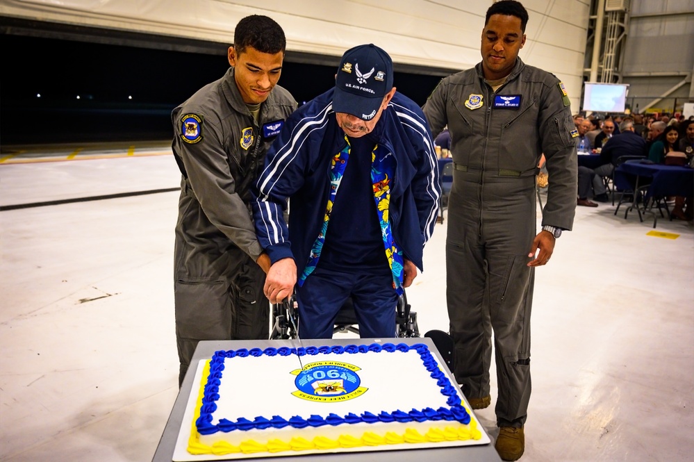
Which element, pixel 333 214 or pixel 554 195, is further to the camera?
pixel 554 195

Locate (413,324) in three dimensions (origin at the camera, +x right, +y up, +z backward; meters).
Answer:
(0.26, -0.37, -2.12)

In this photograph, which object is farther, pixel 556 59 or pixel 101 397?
pixel 556 59

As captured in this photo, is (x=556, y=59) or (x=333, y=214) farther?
(x=556, y=59)

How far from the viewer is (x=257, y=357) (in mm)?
1481

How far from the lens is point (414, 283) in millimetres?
4398

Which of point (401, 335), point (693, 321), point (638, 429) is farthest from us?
point (693, 321)

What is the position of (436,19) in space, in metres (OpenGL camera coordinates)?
(2.33, 5.49, -14.11)

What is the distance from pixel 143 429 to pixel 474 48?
49.7 feet

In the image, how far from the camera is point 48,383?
2.74m

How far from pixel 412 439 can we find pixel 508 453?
1.35 m

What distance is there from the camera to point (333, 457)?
42.6 inches

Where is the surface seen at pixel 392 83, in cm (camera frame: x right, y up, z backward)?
(13, 44, -162)

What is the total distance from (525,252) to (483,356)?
582 mm

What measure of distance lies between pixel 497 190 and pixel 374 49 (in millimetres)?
955

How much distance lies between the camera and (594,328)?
144 inches

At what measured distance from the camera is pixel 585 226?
6680 millimetres

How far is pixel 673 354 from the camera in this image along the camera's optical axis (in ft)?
10.9

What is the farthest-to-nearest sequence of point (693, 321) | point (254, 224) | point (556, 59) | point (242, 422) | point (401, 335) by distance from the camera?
1. point (556, 59)
2. point (693, 321)
3. point (401, 335)
4. point (254, 224)
5. point (242, 422)

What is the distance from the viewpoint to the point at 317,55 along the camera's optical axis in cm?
1200

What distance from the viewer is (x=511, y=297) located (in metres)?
2.28

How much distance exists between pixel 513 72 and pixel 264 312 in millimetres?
1435

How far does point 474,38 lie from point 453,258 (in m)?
14.4
